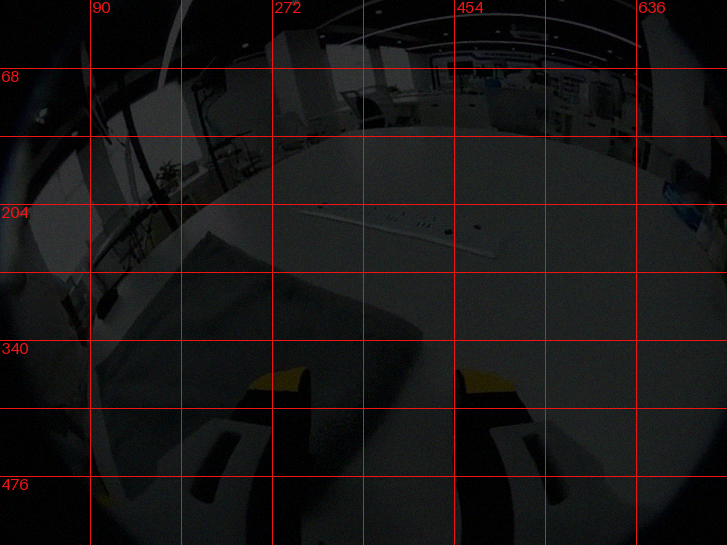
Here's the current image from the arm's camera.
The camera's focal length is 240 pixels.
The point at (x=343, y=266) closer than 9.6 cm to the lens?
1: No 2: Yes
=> 1
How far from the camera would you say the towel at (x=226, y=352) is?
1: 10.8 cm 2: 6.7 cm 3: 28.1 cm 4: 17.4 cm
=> 4
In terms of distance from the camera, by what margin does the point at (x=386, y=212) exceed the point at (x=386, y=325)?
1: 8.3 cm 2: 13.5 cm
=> 2
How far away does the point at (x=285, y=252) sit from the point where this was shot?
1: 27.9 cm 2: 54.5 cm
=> 1
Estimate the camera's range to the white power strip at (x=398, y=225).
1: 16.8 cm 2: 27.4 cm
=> 2
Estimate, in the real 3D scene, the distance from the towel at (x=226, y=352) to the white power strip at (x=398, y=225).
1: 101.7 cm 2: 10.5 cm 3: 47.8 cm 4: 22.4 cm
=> 4
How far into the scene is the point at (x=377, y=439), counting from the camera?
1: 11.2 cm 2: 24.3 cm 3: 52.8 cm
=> 1
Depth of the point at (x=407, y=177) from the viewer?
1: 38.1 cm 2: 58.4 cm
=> 1
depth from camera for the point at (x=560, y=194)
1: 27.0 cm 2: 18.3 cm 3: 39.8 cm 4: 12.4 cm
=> 1
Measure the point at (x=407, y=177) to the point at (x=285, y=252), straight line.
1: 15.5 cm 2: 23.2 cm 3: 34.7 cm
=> 2
